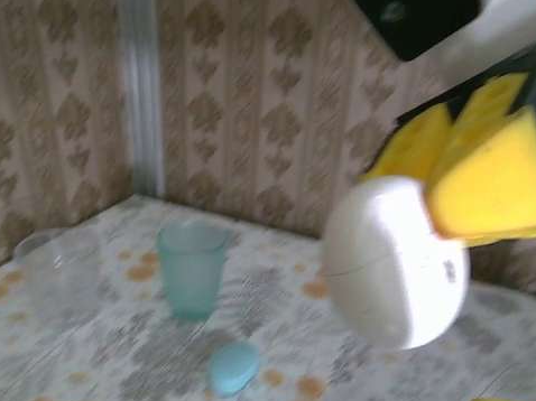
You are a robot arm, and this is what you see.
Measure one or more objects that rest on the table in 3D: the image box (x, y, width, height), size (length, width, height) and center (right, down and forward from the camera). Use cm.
1. light blue egg: [207, 342, 53, 55], [4.7, 4.6, 2.6], [-3.4, 16.8, 41.2] cm

